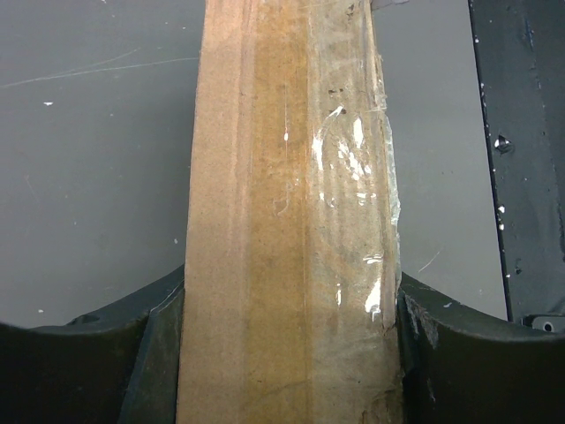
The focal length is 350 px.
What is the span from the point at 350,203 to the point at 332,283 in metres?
0.024

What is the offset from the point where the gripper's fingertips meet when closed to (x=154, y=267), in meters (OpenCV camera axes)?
(-0.104, 0.023, 0.119)

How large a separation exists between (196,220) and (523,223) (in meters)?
0.334

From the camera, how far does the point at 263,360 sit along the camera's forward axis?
9.1 cm

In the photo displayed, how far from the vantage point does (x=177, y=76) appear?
30.9cm

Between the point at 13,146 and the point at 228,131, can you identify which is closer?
the point at 228,131

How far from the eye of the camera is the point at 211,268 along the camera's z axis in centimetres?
9.8

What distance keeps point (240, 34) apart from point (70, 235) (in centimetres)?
22.7

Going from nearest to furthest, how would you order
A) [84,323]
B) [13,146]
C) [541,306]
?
1. [84,323]
2. [13,146]
3. [541,306]

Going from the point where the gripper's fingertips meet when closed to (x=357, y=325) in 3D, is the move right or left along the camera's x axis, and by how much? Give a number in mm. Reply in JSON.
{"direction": "right", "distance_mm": 18}

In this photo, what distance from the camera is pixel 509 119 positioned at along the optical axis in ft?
1.140

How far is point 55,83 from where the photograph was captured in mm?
291

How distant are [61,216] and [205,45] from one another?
0.221 metres

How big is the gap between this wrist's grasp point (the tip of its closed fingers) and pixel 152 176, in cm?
18.3

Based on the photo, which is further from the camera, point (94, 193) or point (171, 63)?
point (171, 63)

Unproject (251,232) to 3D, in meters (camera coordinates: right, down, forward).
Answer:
(-0.010, 0.006, 0.099)

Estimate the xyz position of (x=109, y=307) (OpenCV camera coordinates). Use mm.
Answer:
(-44, 24, 85)

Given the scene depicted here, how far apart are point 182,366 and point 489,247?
0.307 meters

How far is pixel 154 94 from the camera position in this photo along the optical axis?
302 millimetres

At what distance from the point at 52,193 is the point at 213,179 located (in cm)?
23.3

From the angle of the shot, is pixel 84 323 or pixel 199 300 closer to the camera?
pixel 84 323

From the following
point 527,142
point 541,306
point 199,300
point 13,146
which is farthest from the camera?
point 527,142

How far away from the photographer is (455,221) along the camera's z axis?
0.315 meters

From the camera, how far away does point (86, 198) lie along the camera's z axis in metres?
0.273

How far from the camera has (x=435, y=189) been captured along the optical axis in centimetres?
32.0

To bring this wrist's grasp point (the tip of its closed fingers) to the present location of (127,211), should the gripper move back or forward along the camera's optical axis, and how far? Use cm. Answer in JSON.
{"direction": "forward", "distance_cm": 12.6}

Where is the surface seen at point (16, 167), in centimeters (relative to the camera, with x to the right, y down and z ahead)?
(-21.5, -3.6, 27.1)
